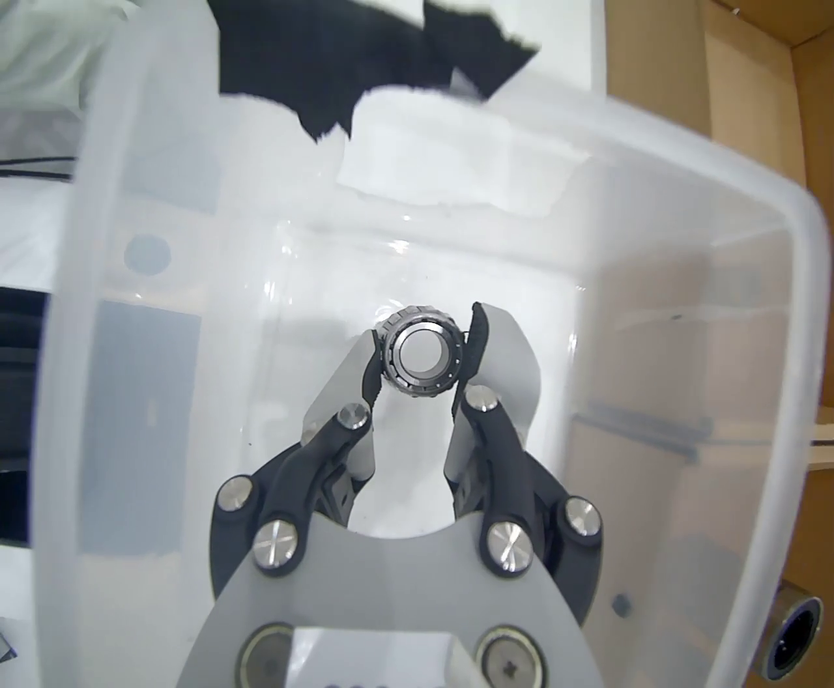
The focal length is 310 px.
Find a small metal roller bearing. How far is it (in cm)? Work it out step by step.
Location: (421, 340)
Edges: (420, 306), (420, 396)
Apparent span = 396 - 306 = 90 px
True span ≈ 3.4 cm
Distance = focal length · true span / apparent span = 310 · 3.4 / 90 = 11.7 cm
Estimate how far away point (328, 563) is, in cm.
5.7
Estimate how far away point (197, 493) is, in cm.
14.7
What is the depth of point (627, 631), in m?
0.118
